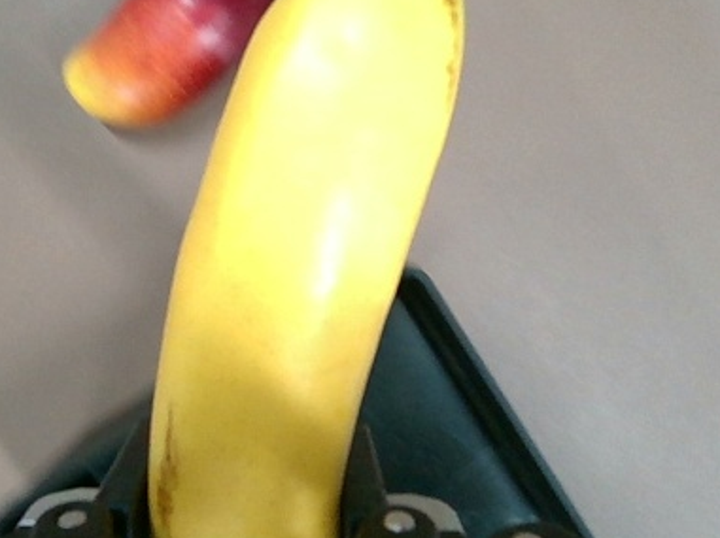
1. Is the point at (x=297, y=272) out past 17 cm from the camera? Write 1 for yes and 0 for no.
0
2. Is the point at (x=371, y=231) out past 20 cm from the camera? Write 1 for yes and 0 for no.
0
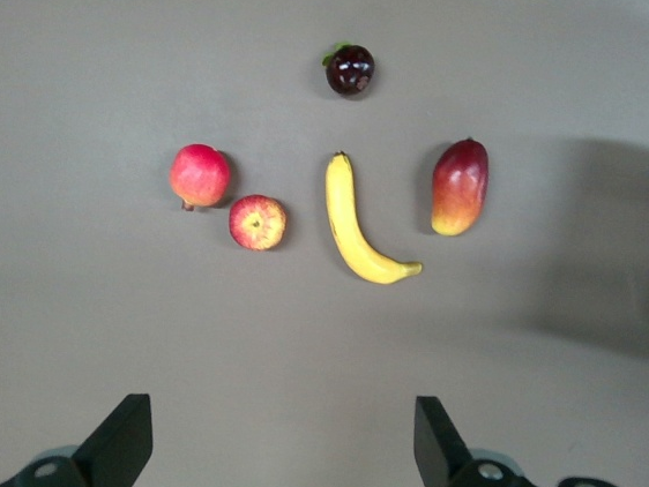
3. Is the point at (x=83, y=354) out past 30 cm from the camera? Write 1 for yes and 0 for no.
1
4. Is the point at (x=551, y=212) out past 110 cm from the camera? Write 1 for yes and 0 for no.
0
